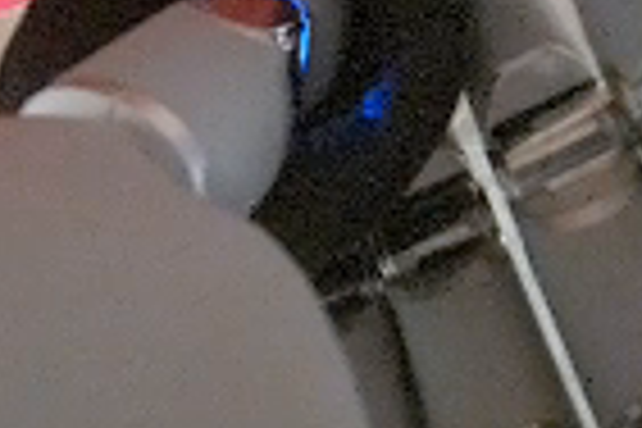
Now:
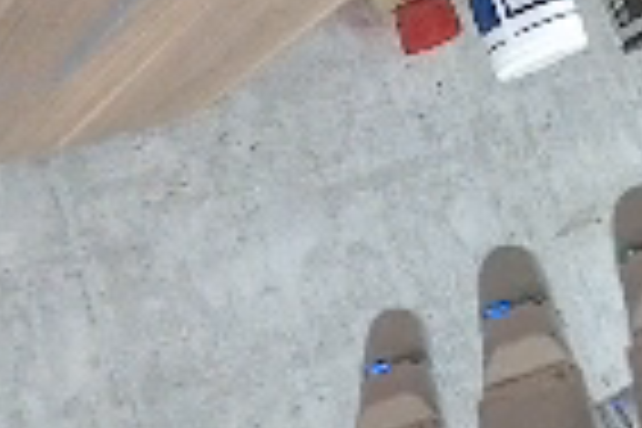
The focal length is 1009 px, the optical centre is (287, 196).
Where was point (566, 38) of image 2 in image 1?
out of view
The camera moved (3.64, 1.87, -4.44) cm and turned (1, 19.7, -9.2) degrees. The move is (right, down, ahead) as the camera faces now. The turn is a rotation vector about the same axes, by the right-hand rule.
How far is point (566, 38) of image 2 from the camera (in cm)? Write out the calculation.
In image 1: out of view, so can't triangulate
Depth ≈ 108.9 cm
